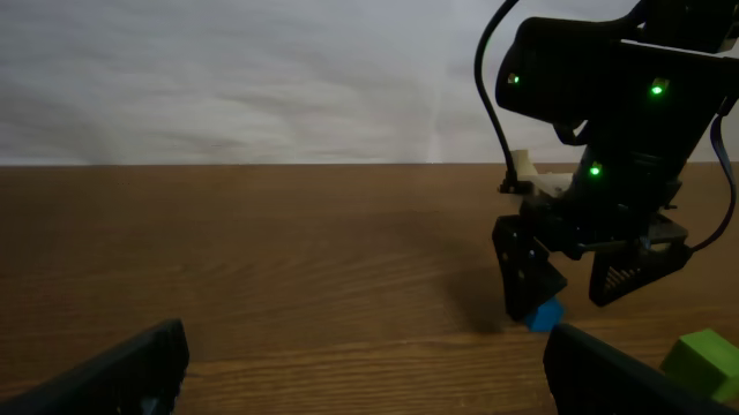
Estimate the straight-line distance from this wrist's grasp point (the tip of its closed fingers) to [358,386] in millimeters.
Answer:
209

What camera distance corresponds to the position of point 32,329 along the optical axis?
30.5 cm

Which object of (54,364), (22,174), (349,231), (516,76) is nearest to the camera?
(516,76)

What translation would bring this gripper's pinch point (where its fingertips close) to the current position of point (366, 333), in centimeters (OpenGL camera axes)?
(0.4, -7.4, -22.9)

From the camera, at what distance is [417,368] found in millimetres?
298

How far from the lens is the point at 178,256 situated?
0.398 m

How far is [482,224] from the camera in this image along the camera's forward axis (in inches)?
19.85

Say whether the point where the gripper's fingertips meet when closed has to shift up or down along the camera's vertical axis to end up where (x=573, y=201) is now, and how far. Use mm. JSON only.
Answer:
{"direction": "up", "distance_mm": 41}

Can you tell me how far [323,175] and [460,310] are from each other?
0.323 metres

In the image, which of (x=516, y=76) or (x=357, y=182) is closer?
(x=516, y=76)

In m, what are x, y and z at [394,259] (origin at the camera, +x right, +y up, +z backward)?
(0.037, -0.058, -0.422)

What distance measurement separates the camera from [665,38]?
0.199 m

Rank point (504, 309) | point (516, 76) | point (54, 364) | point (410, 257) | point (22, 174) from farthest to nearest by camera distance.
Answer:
point (22, 174) → point (410, 257) → point (504, 309) → point (54, 364) → point (516, 76)

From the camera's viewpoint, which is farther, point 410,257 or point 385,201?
point 385,201

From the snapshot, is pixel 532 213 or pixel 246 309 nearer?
pixel 532 213

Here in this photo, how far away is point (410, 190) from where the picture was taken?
0.575 m

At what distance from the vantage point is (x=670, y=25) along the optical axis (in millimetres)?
197

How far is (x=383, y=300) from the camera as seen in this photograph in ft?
1.192

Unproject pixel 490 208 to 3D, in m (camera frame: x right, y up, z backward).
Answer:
(0.189, 0.000, -0.547)

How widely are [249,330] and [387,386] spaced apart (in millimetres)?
125

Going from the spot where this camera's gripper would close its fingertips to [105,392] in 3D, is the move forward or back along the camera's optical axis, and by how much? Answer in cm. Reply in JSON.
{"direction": "back", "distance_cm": 2.6}

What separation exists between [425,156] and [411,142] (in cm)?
3.9

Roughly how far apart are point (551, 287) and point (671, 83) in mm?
148

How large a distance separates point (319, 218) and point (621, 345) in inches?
13.56

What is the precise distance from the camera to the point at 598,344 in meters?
0.081

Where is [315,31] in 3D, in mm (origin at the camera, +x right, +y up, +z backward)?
(-66, 257, -541)

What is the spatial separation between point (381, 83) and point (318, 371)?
1.480 ft
